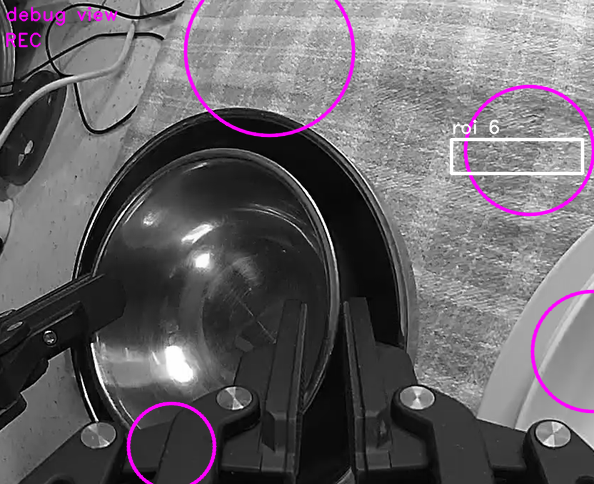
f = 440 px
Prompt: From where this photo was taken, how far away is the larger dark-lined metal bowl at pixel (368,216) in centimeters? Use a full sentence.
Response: Looking through the camera, the larger dark-lined metal bowl at pixel (368,216) is about 12.2 cm away.

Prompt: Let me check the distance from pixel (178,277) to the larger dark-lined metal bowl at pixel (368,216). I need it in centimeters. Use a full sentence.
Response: The direct distance between pixel (178,277) and the larger dark-lined metal bowl at pixel (368,216) works out to 9.2 cm.

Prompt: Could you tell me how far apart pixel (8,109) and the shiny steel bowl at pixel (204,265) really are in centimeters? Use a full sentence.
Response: The actual distance between pixel (8,109) and the shiny steel bowl at pixel (204,265) is close to 41.9 cm.

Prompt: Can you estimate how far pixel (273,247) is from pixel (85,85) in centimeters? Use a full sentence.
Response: The vector from pixel (85,85) to pixel (273,247) has a length of 33.9 cm.

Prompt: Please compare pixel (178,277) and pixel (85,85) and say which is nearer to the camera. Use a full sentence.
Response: In the comparison between pixel (178,277) and pixel (85,85), the closer to the camera is pixel (178,277).

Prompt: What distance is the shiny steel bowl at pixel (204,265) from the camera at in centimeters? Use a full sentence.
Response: The camera is separated from the shiny steel bowl at pixel (204,265) by 17.6 cm.

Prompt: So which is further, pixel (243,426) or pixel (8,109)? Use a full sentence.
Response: Measured from the camera, the farther of pixel (243,426) and pixel (8,109) is pixel (8,109).

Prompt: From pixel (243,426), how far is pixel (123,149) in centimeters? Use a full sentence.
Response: Going straight from pixel (243,426) to pixel (123,149) covers 24.7 cm.

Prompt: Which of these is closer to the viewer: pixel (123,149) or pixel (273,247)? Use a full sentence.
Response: Looking at pixel (123,149) and pixel (273,247), the camera sits closer to pixel (273,247).

